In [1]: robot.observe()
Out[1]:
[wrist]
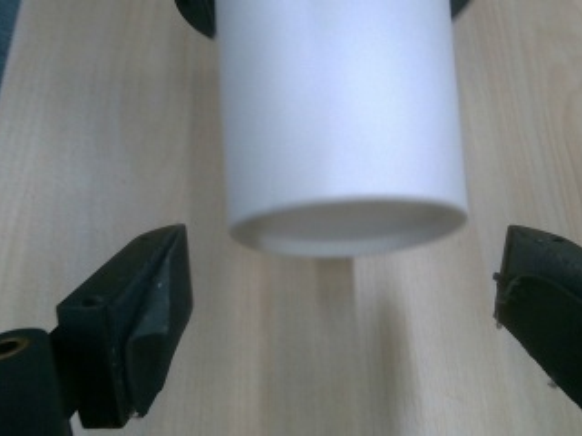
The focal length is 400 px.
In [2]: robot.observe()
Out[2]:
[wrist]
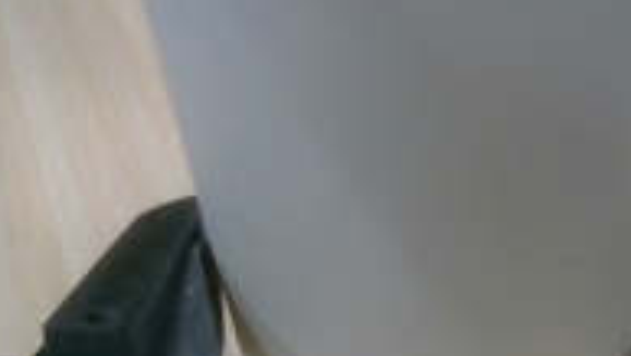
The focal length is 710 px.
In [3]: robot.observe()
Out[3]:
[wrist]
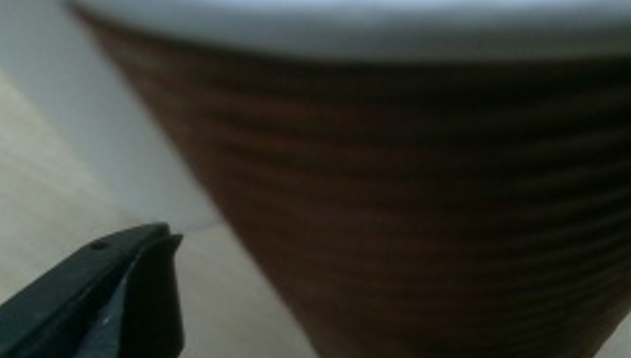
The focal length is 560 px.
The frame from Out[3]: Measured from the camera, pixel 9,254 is 17.6 centimetres away.
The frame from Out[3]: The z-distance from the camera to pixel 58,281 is 7.2 centimetres.
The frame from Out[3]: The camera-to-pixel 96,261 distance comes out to 7.6 centimetres.
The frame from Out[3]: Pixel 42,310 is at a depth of 6.5 centimetres.
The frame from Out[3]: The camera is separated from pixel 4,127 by 21.8 centimetres.
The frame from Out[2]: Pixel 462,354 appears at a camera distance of 6.4 centimetres.
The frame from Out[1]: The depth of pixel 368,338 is 13.8 centimetres.
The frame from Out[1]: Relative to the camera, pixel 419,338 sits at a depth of 13.8 centimetres.
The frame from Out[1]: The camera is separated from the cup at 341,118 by 7.4 centimetres.
